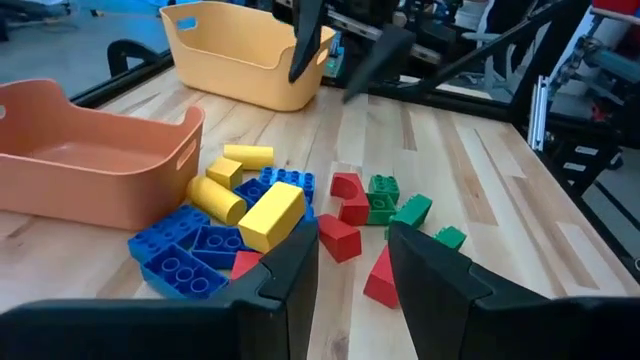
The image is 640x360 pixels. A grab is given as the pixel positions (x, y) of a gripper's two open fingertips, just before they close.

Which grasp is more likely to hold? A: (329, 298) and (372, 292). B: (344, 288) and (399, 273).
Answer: B

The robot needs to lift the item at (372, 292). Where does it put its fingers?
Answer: [[353, 290], [393, 284]]

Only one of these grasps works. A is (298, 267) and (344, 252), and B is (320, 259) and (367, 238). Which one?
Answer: B

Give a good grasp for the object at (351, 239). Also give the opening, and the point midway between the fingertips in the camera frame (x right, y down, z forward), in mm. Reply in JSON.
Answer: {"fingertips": [[322, 255], [364, 241]], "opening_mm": 50, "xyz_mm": [22, 65, 324]}

